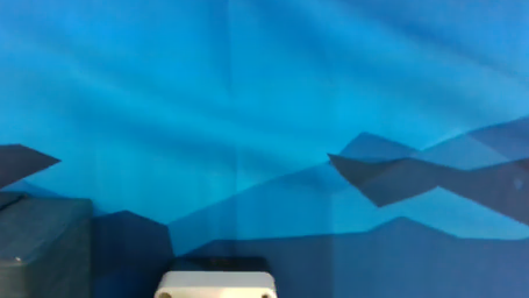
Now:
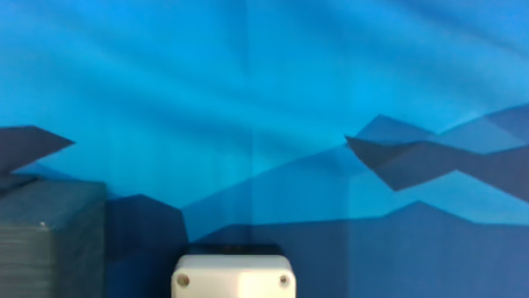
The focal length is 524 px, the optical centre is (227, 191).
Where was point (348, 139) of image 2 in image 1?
[331, 156]
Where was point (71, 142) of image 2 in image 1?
[57, 160]
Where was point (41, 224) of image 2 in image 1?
[16, 259]
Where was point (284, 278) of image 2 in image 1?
[265, 296]
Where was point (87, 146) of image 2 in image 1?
[73, 163]
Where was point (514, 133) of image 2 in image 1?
[497, 149]
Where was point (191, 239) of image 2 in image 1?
[177, 253]
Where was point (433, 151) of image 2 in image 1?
[416, 168]
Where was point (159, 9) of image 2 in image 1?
[143, 28]
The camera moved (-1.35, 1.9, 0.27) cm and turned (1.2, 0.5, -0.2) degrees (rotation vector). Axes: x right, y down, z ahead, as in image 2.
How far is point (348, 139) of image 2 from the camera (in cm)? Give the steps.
In image 1: (331, 156)
Lens distortion: small
With the camera's turn undone = (331, 156) rotated by (-1.2, -0.5, 0.2) degrees = (326, 167)
Disparity in y = 167 − 139 = 28 px
Pixels from centre = 167 − 191 = -24 px
Depth = (focal length × move down − pixels from centre × move ahead) ÷ disparity = (524 × 1.9 − (-24) × 0.27) ÷ 28 = (995.6 − (-6.48)) ÷ 28 = 1002.08 ÷ 28 = 35.8 cm
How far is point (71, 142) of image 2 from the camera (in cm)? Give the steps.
In image 1: (57, 160)
Lens distortion: small
With the camera's turn undone = (57, 160) rotated by (-1.2, -0.5, 0.2) degrees = (52, 170)
Disparity in y = 170 − 142 = 28 px
Pixels from centre = 170 − 191 = -21 px
Depth = (focal length × move down − pixels from centre × move ahead) ÷ disparity = (524 × 1.9 − (-21) × 0.27) ÷ 28 = (995.6 − (-5.67)) ÷ 28 = 1001.27 ÷ 28 = 35.8 cm
